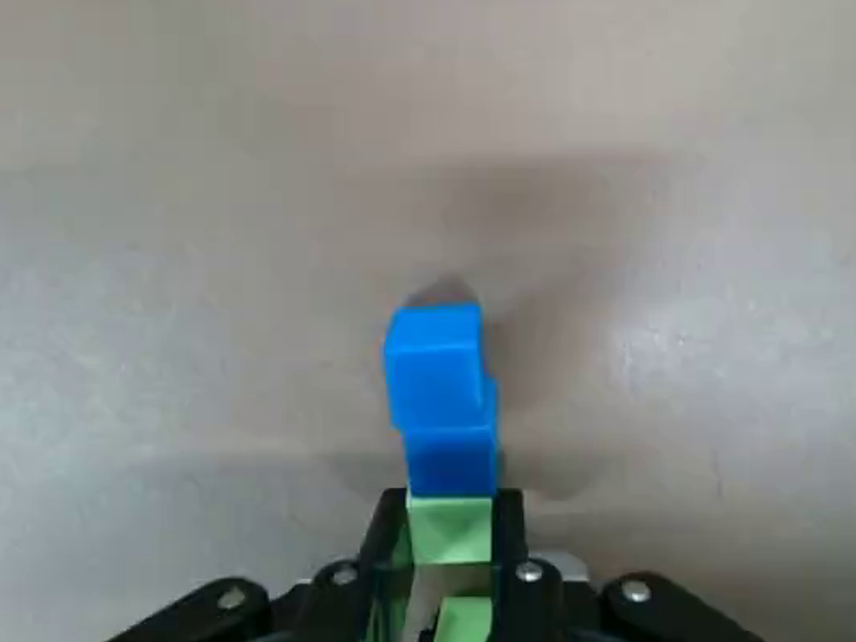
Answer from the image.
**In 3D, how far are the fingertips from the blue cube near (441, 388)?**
Approximately 0.05m.

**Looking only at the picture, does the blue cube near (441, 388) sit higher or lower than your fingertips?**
Higher.

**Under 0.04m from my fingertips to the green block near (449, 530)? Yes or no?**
yes

